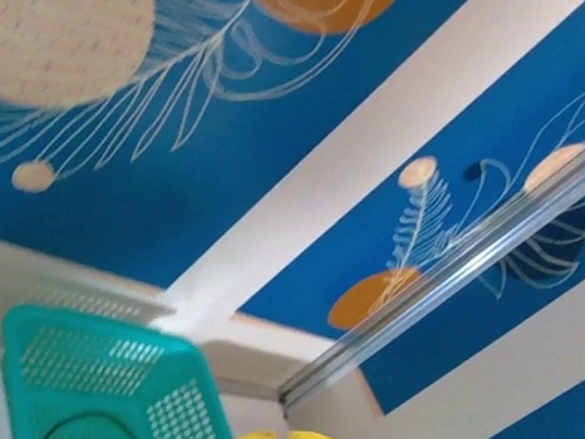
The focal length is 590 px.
Estimate the camera's range to the surface at (420, 122).
(a) 673 mm
(b) 307 mm
(c) 140 mm
(d) 1476 mm
a
Say how much deeper the surface at (447, 191) sits than the surface at (584, 34).
(a) 195 mm
(b) 120 mm
b
Which one is closer to the lens, the surface at (438, 12) or the surface at (104, 313), in this image?
(a) the surface at (438, 12)
(b) the surface at (104, 313)
a
Compute the depth of the surface at (48, 295) in camera coordinates.
(a) 233 mm
(b) 140 mm
(c) 387 mm
(d) 643 mm
d
Straight-line distance, the surface at (438, 12) to the surface at (48, 295)?
(a) 59 mm
(b) 120 mm
(c) 246 mm
(d) 505 mm
d
